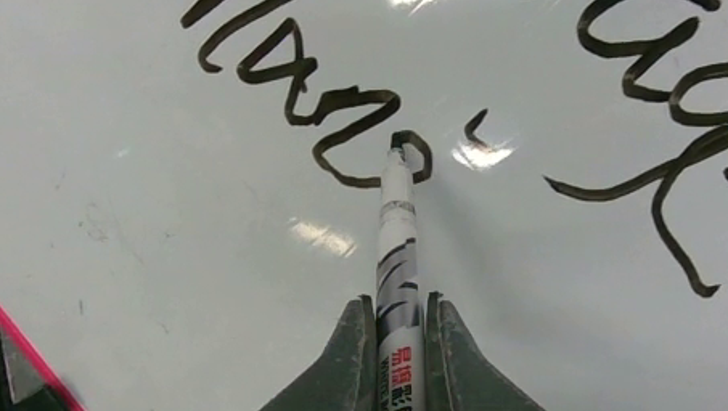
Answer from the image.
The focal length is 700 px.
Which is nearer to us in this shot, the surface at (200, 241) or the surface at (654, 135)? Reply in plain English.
The surface at (654, 135) sits closer.

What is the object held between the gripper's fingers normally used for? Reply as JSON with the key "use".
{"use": "writing or drawing"}

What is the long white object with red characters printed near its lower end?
It is a marker pen.

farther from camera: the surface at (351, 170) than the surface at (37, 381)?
No

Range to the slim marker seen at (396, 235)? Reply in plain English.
About 15.3 centimeters.

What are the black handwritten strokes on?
The black strokes are on a glossy white surface that looks like a whiteboard.

